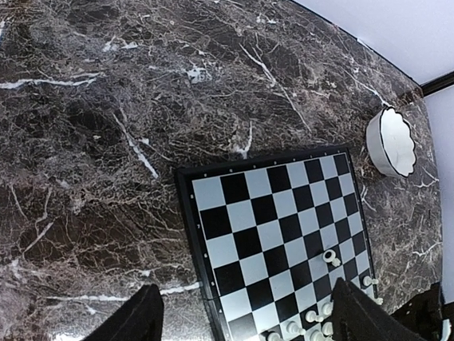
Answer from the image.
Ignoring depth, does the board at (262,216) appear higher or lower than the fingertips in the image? Higher.
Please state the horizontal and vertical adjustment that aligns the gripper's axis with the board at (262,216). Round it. Right: 2 cm; down: 11 cm.
